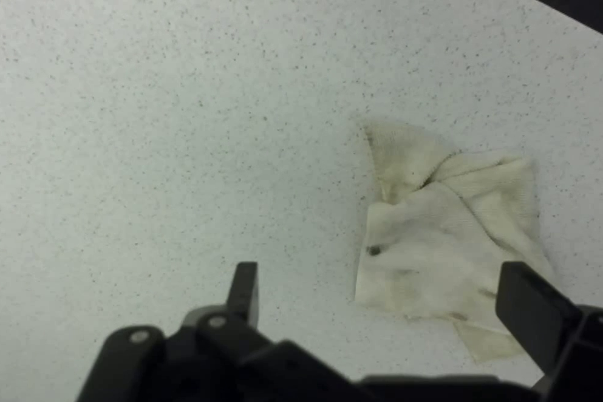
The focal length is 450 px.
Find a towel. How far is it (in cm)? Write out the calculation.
Position in the image: (427, 243)
Edge pixels: (364, 237), (541, 244)
Span in pixels = sqrt((541 - 364)**2 + (244 - 237)**2) = 177 px
Real span ~ 14.3 cm
Depth = focal length * real span / span in pixels = 450 * 14.3 / 177 = 36.4 cm
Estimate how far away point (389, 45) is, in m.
0.308
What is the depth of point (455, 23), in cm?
29.9
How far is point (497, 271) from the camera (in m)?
0.376
